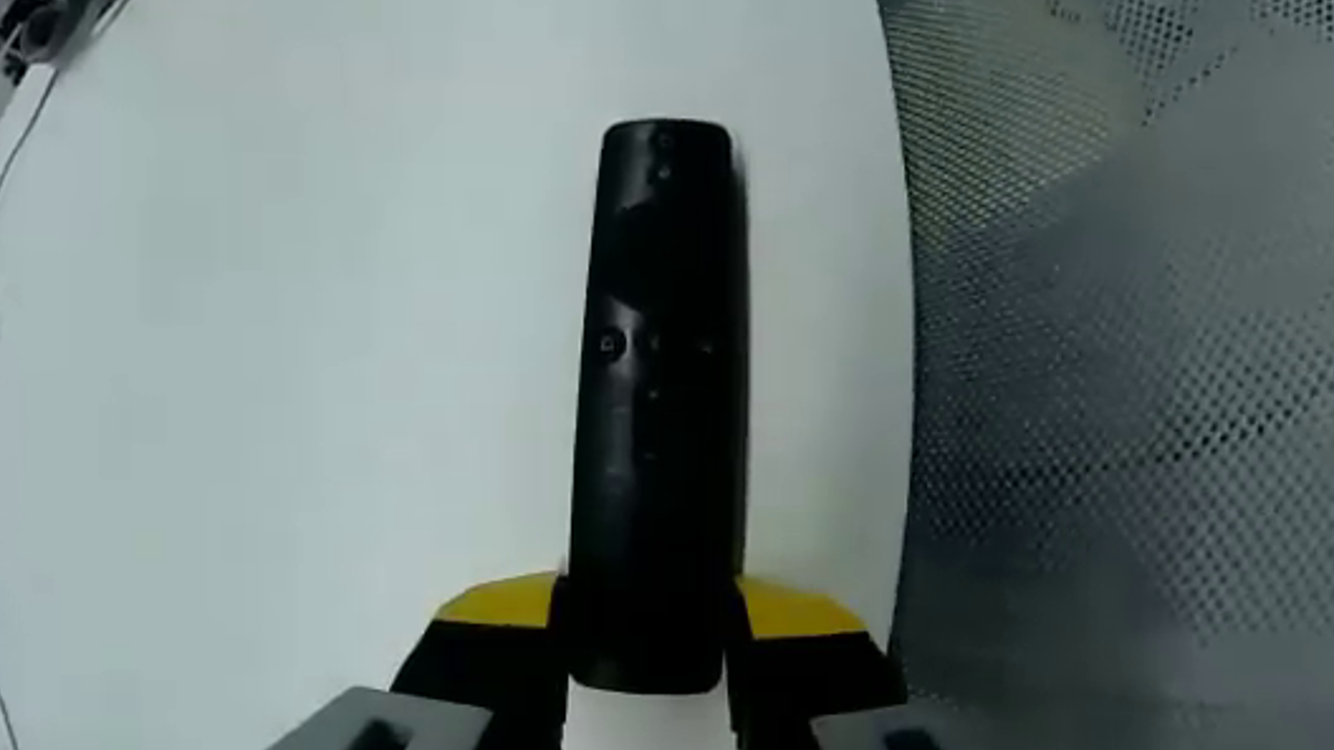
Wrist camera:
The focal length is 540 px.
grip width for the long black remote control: 0.04 meters
